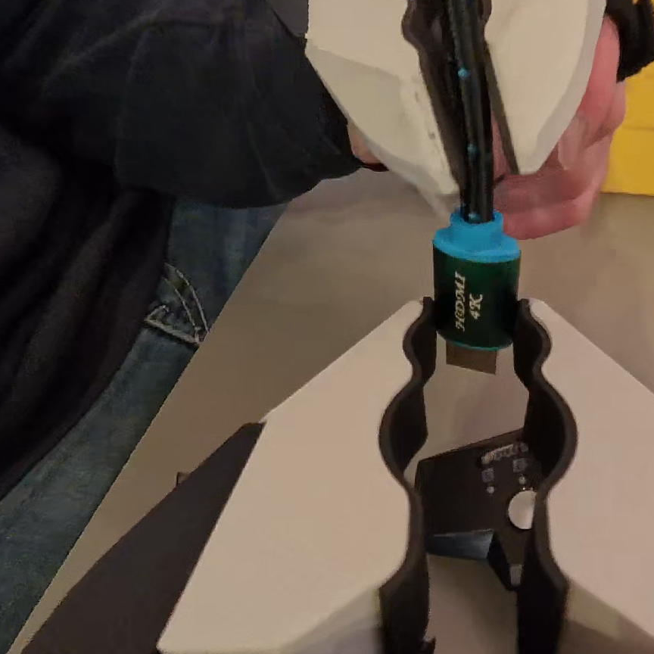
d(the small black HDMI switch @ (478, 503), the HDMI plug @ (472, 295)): 0.12 m.
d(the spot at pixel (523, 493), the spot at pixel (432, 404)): 0.09 m.
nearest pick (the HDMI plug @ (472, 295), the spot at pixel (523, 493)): The HDMI plug @ (472, 295).
